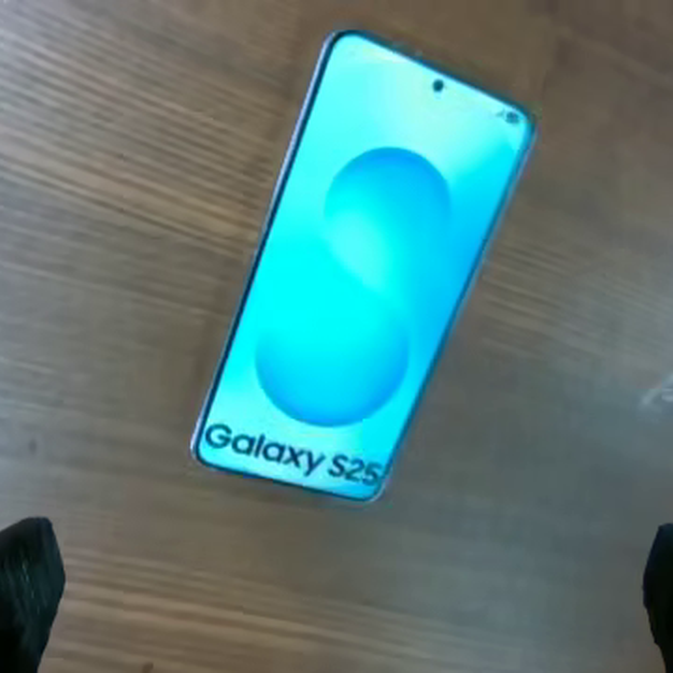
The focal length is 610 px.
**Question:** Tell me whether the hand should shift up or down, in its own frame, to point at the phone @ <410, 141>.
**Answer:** up

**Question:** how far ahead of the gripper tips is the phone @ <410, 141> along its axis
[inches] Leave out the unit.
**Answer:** 4.7

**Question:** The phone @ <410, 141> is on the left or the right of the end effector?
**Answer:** right

